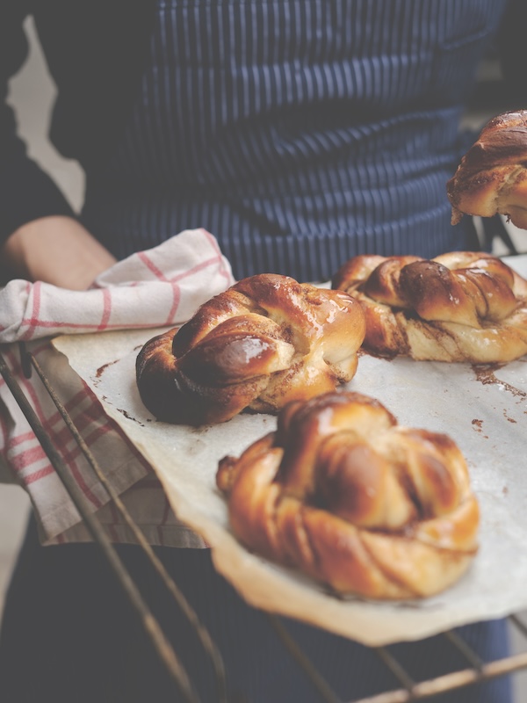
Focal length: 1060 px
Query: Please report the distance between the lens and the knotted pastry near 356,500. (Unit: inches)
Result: Somewhere near 17.6 in.
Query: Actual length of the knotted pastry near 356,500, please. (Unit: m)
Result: Estimated 0.115 m.
